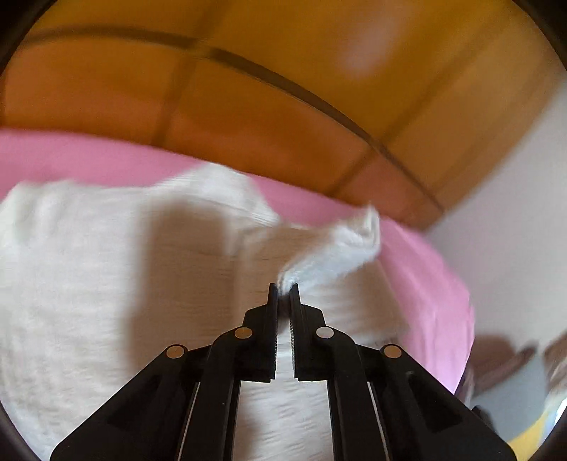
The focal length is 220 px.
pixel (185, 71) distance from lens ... 8 inches
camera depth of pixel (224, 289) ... 7 inches
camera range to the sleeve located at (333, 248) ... 6 inches
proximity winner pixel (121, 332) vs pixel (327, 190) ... pixel (121, 332)
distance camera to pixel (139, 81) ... 7 inches
